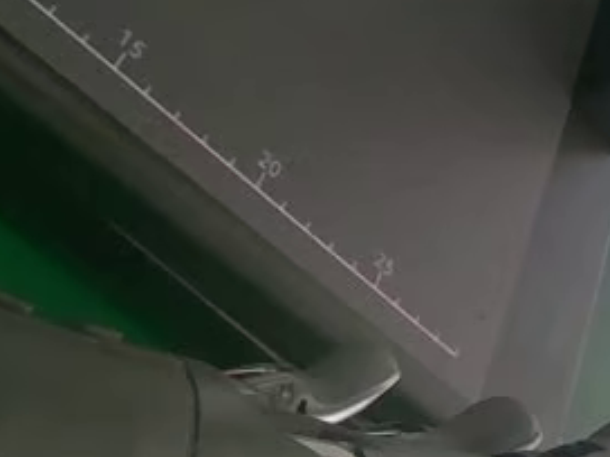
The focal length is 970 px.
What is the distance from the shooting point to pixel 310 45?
26.5cm

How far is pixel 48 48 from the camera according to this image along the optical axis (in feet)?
0.72

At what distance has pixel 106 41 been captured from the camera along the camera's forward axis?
22.8 cm

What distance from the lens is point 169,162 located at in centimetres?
23.4

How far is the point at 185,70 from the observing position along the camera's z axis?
23.9 cm

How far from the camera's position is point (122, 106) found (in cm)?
22.9

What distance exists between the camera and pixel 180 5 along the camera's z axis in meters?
0.24

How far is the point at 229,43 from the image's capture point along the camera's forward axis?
24.8 cm

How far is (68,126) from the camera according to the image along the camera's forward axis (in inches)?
8.89

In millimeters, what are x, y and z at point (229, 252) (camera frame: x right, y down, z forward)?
(-17, 5, 244)
